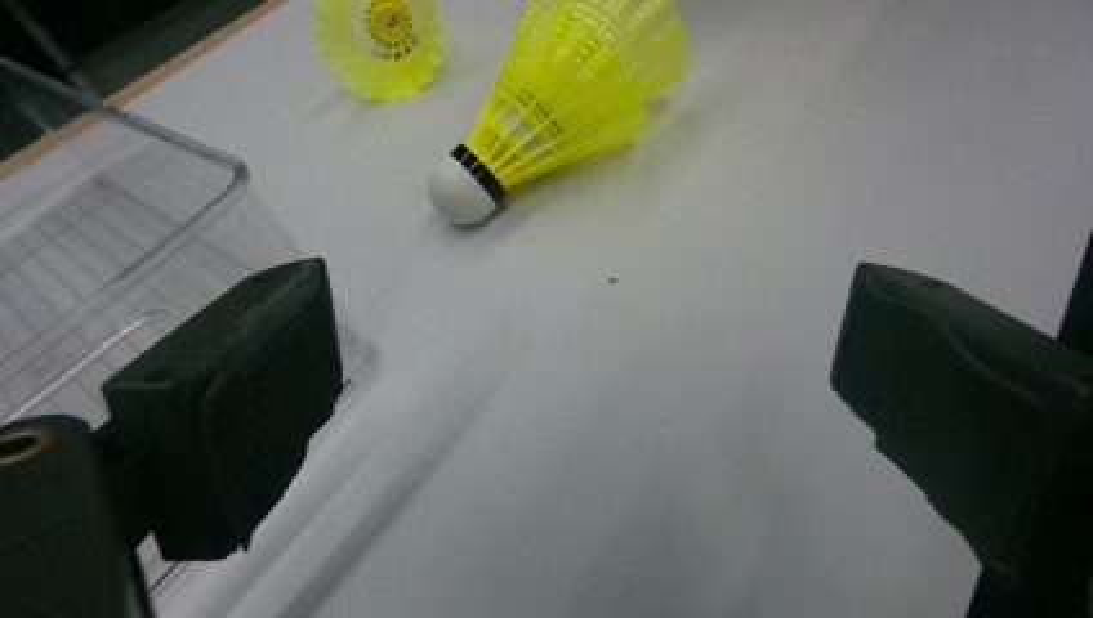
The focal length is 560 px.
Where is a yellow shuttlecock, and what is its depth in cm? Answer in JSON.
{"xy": [377, 34], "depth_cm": 29.1}
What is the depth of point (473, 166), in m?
0.205
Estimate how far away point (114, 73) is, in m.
1.428
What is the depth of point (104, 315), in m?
0.115
